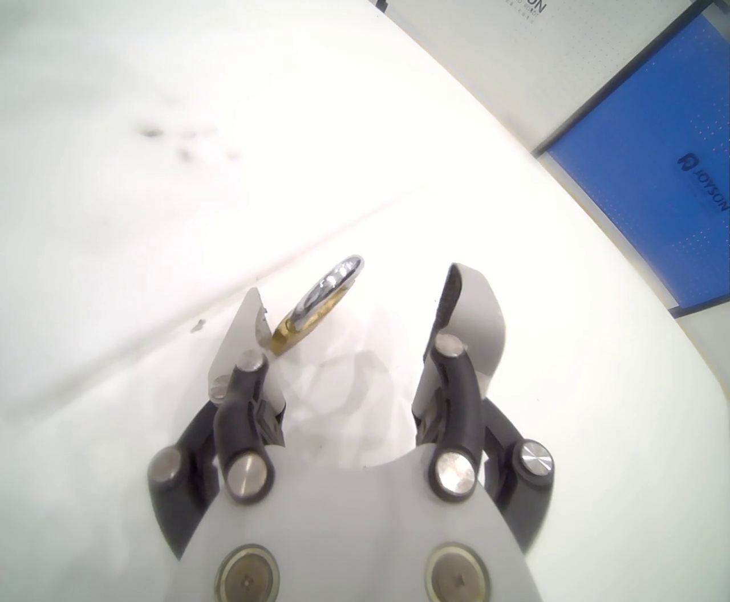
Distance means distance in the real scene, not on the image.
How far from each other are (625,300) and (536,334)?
0.184 metres

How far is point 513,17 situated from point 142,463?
92.53 inches

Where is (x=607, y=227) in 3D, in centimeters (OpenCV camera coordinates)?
(163.9, -43.8, 173.4)

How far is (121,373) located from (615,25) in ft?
7.412

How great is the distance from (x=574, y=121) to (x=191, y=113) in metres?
2.142

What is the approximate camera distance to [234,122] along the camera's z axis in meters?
0.203

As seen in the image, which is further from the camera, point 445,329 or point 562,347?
point 562,347

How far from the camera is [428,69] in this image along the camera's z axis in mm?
352

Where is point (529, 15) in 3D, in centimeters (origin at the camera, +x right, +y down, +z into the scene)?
(95.6, -156.9, 139.2)

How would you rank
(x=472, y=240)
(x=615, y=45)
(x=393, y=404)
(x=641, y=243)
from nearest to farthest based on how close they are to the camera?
(x=393, y=404)
(x=472, y=240)
(x=615, y=45)
(x=641, y=243)

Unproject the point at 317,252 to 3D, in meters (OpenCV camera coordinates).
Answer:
(-0.028, -0.027, 0.185)

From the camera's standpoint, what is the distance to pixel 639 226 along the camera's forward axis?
1.618m

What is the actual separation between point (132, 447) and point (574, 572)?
0.281 metres

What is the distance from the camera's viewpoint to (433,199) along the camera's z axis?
25.2cm

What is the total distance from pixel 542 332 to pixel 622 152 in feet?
6.640

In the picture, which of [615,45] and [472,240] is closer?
[472,240]

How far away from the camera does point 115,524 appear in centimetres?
9.9

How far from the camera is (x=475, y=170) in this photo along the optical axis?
0.296 metres

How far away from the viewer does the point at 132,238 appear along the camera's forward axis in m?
0.143

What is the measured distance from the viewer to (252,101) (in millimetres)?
219

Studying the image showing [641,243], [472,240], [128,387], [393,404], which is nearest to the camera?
[128,387]

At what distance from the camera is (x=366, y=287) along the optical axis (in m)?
0.190

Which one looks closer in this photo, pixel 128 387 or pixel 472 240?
pixel 128 387
